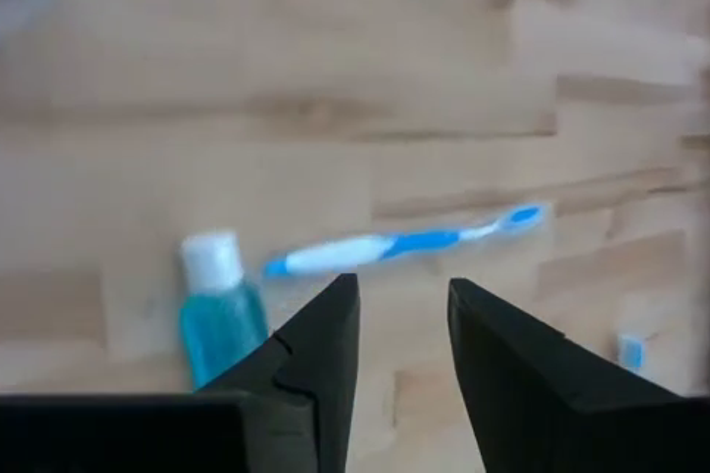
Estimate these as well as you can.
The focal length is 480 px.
Express the location of the bottle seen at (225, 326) relative to the camera as a 3D vector in centimeters, with the axes being x right, y down, z forward.
Answer:
(-5.6, 4.7, 19.7)
